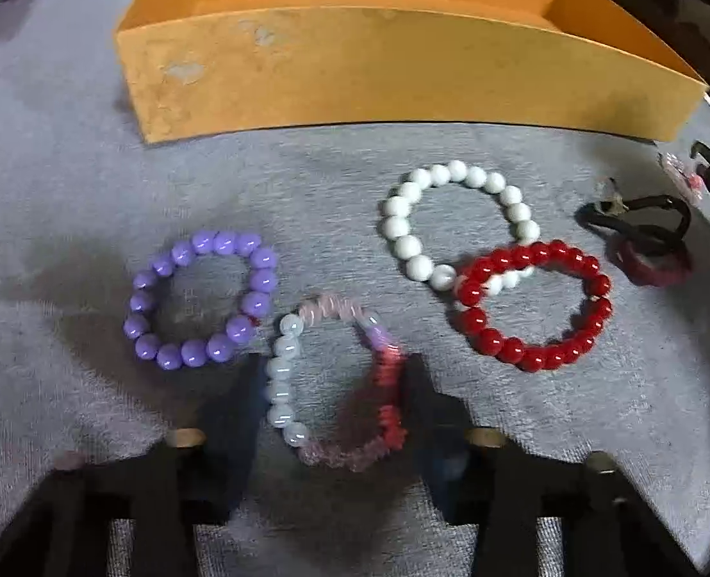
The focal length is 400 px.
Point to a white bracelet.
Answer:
(398, 221)

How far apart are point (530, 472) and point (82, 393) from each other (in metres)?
0.139

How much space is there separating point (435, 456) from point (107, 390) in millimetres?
110

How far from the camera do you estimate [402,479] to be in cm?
11.4

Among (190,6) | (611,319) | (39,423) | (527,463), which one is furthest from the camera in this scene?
(190,6)

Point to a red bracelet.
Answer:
(523, 355)

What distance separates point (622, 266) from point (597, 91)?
97 millimetres

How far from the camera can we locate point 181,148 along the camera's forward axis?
0.167 metres

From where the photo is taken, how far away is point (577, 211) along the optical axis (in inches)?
6.78

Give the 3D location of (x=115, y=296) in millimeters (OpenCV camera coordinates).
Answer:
(-91, 4, 131)

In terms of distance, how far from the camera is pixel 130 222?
147 mm

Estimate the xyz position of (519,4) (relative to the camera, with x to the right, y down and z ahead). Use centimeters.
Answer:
(16.7, -27.3, 28.6)

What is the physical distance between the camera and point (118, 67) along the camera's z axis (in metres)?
0.201

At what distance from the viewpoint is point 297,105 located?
0.159 m

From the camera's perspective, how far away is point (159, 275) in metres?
0.137

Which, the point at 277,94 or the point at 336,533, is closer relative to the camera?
the point at 336,533

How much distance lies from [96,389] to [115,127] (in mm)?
143

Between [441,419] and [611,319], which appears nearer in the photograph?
[441,419]

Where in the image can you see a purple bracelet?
[261,282]

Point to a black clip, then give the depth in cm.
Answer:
(654,234), 15.2 cm

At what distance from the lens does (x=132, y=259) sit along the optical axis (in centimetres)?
13.9

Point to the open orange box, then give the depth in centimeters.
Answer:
(363,74), 15.0 centimeters
